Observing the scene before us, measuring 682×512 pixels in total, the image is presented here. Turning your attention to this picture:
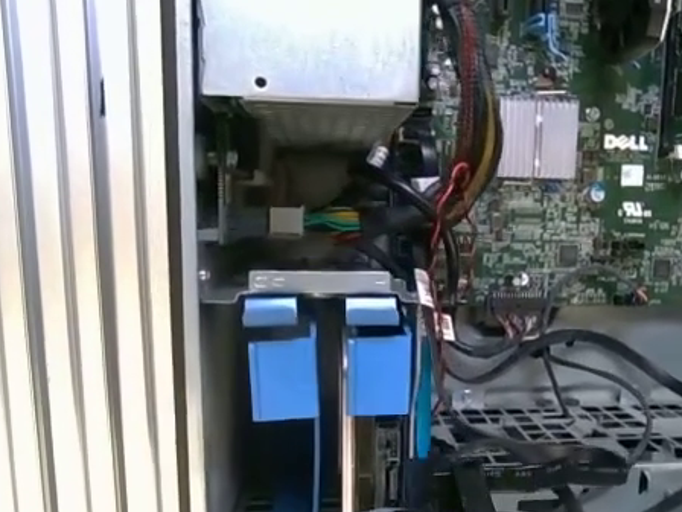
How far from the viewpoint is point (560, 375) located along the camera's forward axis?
353mm

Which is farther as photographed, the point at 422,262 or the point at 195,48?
the point at 422,262

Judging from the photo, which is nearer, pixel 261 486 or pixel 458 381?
pixel 261 486

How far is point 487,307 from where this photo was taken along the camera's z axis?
331 mm

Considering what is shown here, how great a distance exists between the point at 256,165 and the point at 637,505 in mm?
227

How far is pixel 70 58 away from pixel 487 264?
24.5cm

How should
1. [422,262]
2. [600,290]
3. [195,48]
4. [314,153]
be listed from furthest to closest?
1. [600,290]
2. [314,153]
3. [422,262]
4. [195,48]

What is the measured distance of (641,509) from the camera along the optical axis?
261 millimetres

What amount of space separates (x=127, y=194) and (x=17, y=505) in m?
0.18

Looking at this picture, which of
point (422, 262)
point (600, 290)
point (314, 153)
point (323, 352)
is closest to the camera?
point (323, 352)

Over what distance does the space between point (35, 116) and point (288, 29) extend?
0.21m

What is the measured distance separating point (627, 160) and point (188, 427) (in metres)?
0.28

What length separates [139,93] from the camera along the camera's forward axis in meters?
0.34

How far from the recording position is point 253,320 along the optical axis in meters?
0.18

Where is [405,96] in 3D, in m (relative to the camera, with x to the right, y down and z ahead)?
(0.019, -0.047, 0.180)

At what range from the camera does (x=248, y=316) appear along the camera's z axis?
185 mm

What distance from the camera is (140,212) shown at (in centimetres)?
33.7

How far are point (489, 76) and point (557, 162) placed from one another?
89 mm

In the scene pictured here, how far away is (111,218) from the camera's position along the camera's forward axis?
33.6 cm

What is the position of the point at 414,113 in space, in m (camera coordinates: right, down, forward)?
(0.039, -0.073, 0.315)

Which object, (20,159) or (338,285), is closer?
(338,285)

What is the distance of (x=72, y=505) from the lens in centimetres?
34.1

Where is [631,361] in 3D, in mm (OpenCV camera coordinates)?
(175, 63, 345)
